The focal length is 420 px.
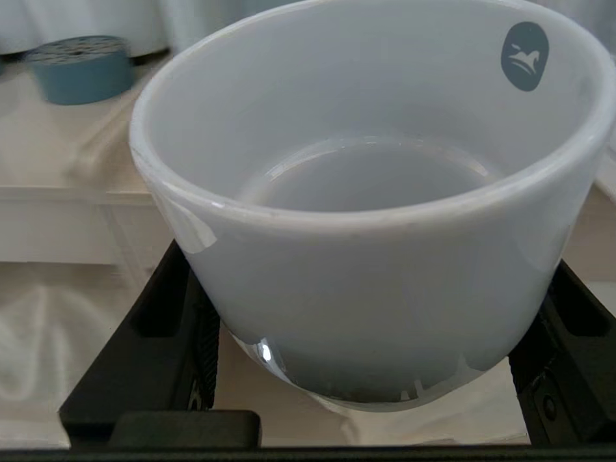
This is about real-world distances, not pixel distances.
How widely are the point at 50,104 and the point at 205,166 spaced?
0.53 meters

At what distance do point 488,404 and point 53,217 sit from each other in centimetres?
62.9

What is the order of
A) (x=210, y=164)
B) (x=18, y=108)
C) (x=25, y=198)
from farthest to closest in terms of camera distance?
(x=18, y=108) → (x=25, y=198) → (x=210, y=164)

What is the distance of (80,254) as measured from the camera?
0.44 m

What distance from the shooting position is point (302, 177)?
0.413ft

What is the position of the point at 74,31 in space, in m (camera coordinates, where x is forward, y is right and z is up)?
(0.585, -0.322, 0.275)

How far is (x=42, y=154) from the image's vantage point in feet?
1.39

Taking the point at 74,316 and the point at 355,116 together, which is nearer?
the point at 355,116

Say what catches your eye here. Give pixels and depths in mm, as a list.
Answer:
- cup (371, 191): 121 mm

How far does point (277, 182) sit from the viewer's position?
125mm

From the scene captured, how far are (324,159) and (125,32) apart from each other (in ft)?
1.95

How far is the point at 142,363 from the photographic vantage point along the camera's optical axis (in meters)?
0.07

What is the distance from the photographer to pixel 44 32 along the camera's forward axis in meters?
0.61

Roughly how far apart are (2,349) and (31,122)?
451 millimetres

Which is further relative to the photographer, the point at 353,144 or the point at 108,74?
the point at 108,74

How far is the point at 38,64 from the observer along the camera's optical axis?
0.51 meters

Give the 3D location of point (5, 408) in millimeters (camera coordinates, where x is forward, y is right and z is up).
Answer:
(736, -521, -307)

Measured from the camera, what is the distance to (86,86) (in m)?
0.51
